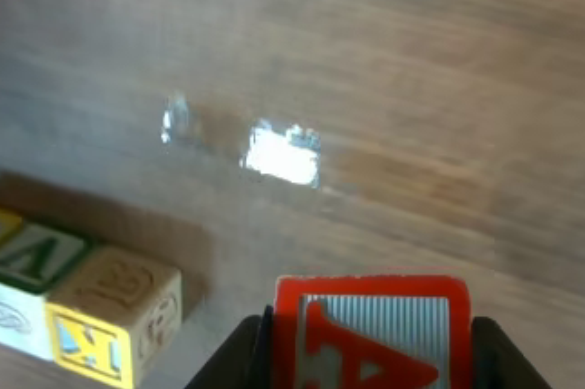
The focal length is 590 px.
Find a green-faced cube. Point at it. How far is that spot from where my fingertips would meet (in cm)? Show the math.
Where the fingertips would meet: at (371, 345), depth ≈ 9.5 cm
Green-faced cube: at (19, 274), depth ≈ 18.5 cm
Forward = object depth − fingertip depth = 18.5 − 9.5 = 9.0 cm
Right of the fingertips ≈ -11.2 cm
Down from the fingertips ≈ 1.1 cm
Distance = √(forward² + right² + down²) = √(9.0² + (-11.2)² + 1.1²) = 14.4 cm
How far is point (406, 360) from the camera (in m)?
0.083
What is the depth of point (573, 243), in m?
0.156
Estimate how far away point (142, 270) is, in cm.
19.6
